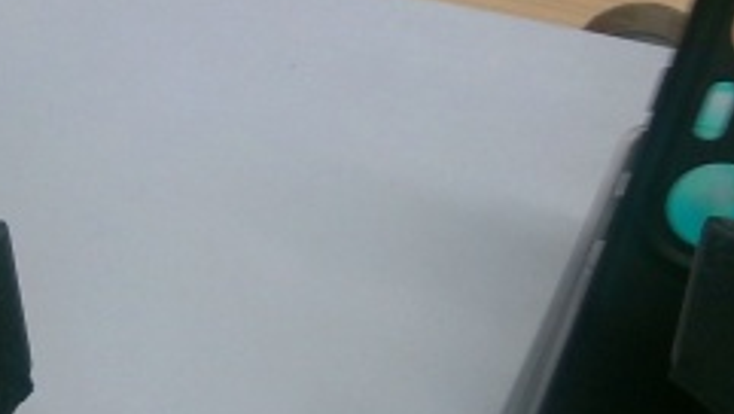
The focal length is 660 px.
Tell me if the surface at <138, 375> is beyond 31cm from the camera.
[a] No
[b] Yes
a

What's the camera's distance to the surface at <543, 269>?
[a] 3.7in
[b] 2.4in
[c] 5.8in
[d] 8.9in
d

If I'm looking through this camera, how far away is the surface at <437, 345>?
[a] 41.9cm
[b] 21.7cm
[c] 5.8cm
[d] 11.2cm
b

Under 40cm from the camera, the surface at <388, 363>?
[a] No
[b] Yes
b

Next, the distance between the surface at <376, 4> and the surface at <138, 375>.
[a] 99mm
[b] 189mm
b

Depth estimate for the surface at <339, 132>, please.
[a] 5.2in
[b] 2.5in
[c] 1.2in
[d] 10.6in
d

